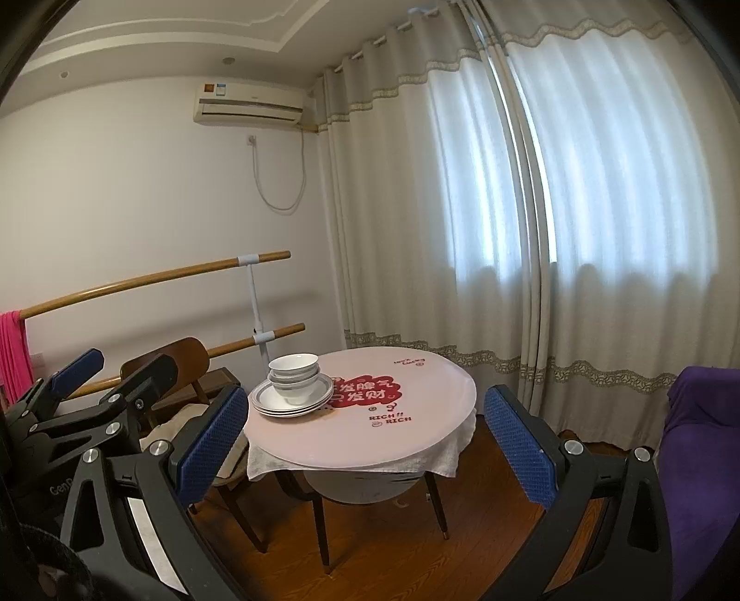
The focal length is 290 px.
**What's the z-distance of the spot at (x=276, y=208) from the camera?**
The estimated depth of the spot at (x=276, y=208) from the camera is 6 ft.

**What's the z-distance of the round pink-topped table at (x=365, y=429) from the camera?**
The estimated depth of the round pink-topped table at (x=365, y=429) from the camera is 2 ft.

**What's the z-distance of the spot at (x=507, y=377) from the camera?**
The estimated depth of the spot at (x=507, y=377) from the camera is 4 ft.

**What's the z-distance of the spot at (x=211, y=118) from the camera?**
The estimated depth of the spot at (x=211, y=118) from the camera is 5 ft.

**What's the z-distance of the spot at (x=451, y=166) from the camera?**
The estimated depth of the spot at (x=451, y=166) from the camera is 4 ft.

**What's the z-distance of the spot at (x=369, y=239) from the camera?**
The estimated depth of the spot at (x=369, y=239) from the camera is 6 ft.

